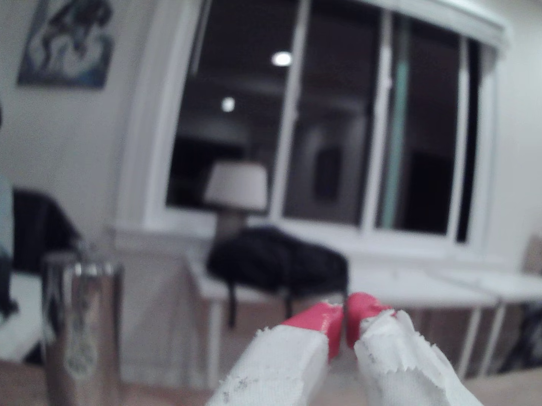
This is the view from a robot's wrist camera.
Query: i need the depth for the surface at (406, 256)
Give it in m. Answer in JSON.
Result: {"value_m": 2.35}
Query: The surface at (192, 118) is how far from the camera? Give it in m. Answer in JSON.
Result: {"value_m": 2.18}
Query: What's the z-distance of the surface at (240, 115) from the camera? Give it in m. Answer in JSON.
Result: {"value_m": 2.22}
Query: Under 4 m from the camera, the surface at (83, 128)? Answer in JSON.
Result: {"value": true}
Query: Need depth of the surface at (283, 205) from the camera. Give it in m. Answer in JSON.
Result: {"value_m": 2.31}
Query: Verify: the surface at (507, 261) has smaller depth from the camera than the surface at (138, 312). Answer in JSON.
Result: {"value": false}
